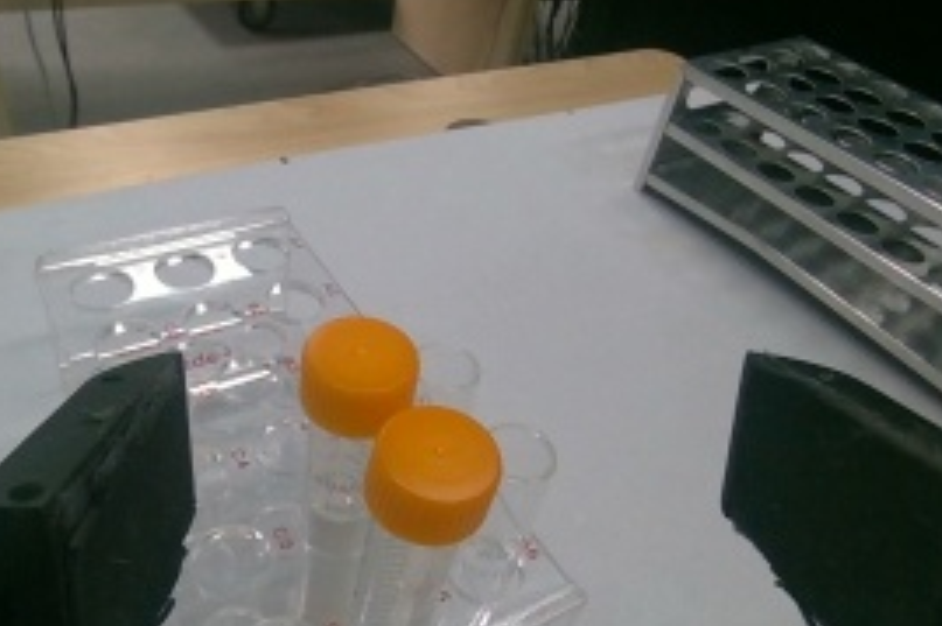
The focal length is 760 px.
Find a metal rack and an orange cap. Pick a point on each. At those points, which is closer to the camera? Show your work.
Metal rack: at (936, 215), depth ~ 30.4 cm
Orange cap: at (435, 452), depth ~ 11.9 cm
Depths: 11.9 < 30.4
Answer: orange cap
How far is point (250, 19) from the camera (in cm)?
217.6
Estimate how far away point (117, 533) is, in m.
0.073
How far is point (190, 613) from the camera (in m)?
0.151
